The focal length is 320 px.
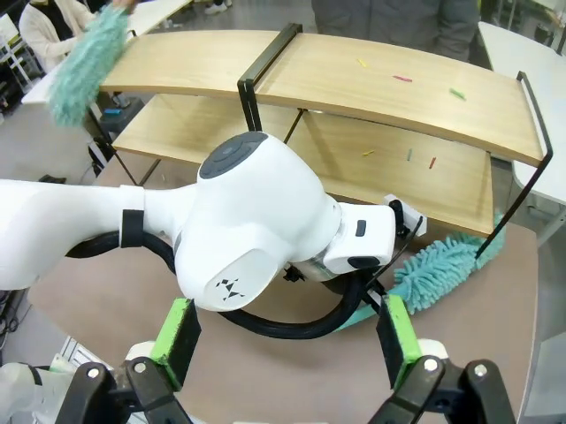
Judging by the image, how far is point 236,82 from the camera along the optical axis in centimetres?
42.2

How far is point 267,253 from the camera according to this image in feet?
0.936

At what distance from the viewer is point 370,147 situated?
0.568 m

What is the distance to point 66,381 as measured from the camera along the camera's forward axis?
59.2 cm

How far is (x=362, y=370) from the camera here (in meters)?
0.507

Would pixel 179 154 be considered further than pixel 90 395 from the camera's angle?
Yes

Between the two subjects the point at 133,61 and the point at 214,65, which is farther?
the point at 133,61

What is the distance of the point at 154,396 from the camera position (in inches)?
3.24

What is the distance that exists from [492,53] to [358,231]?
1.253 metres

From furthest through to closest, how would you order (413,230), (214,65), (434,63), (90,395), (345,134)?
(345,134) > (214,65) > (434,63) > (413,230) > (90,395)

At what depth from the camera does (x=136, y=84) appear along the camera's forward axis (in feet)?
1.520

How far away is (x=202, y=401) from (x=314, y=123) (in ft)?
1.897

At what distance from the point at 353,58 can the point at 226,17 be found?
12.372ft

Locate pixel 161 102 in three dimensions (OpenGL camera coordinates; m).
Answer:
(-0.307, 0.287, -0.727)

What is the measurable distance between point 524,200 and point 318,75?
160.6cm

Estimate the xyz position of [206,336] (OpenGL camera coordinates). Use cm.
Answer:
(-14.8, -22.9, -57.3)

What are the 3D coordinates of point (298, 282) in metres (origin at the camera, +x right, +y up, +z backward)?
(0.029, -0.127, -0.613)

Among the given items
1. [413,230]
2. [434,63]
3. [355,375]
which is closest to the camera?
[413,230]

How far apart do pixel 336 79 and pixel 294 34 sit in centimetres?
14.0

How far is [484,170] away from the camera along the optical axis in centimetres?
51.2

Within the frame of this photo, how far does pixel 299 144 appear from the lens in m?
0.591

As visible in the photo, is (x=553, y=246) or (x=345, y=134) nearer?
(x=345, y=134)

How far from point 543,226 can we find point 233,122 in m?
1.644
